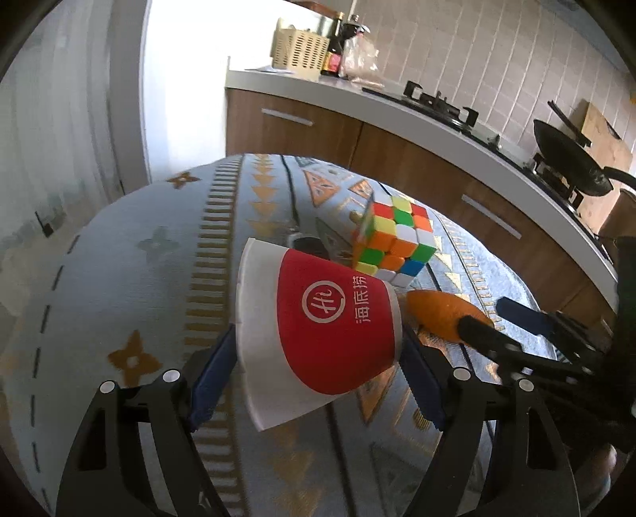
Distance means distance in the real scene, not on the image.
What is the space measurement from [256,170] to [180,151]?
40.0 cm

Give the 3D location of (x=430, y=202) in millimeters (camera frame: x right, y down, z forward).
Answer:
(218, -117, 427)

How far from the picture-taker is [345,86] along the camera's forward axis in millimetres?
425

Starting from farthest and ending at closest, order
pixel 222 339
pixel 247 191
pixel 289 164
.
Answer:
pixel 289 164, pixel 247 191, pixel 222 339

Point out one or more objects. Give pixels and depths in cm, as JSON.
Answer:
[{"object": "counter", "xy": [371, 107], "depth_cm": 37.1}, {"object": "peel", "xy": [438, 313], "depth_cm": 17.2}]

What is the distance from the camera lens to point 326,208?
249mm

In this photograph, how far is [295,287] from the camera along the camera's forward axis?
0.11 m

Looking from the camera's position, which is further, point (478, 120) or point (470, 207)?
point (478, 120)

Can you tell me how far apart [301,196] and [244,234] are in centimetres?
8.1

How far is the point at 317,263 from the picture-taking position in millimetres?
118

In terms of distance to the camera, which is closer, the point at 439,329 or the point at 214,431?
the point at 214,431

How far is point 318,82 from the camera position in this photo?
0.40 m

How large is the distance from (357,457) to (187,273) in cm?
17.6

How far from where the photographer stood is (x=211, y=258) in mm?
183

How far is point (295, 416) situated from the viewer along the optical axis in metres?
0.10

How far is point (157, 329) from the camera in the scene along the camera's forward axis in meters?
0.13

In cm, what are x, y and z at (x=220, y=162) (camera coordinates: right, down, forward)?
(-12.6, -13.0, 27.9)

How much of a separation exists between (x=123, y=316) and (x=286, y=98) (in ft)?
1.70
